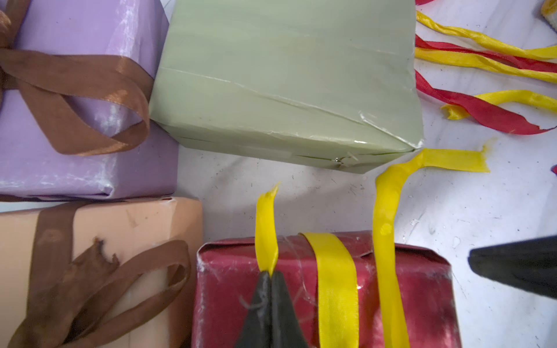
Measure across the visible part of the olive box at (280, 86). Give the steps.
Actual span ≈ 16.8 cm
Endpoints: (154, 86), (415, 86)
Span in the image = 415 - 154 = 261 px
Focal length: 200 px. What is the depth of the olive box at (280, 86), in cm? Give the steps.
Depth = focal length · actual span / span in the image = 200 · 16.8 / 261 = 12.9 cm
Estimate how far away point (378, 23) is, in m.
0.135
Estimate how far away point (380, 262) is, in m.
0.099
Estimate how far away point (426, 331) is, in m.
0.095
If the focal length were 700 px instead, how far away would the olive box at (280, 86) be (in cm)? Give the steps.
Depth = focal length · actual span / span in the image = 700 · 16.8 / 261 = 45.1 cm
